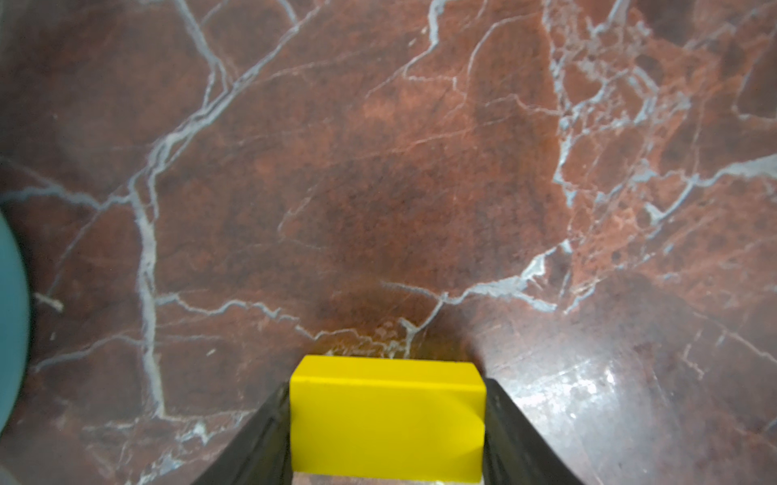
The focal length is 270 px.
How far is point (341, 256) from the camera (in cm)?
9.6
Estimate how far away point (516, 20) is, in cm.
8.7
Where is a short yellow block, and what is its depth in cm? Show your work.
Location: (387, 418)
Edge pixels: (290, 414), (483, 423)
Span in pixels = sqrt((483 - 290)^2 + (423 - 414)^2) = 193 px
Physical span: about 5.8 cm
Distance = focal length * physical span / span in pixels = 270 * 5.8 / 193 = 8.1 cm
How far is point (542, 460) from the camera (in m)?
0.061
